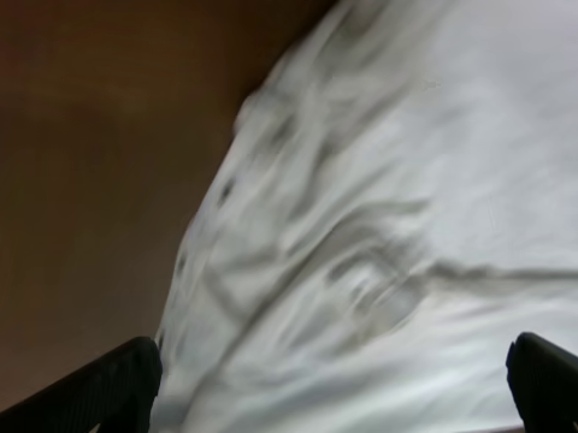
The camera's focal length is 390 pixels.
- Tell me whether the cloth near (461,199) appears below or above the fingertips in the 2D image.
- Above.
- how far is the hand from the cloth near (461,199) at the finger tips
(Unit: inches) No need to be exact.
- 9 inches.
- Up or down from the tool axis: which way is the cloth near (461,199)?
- Down.
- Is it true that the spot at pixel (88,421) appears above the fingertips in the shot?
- No.
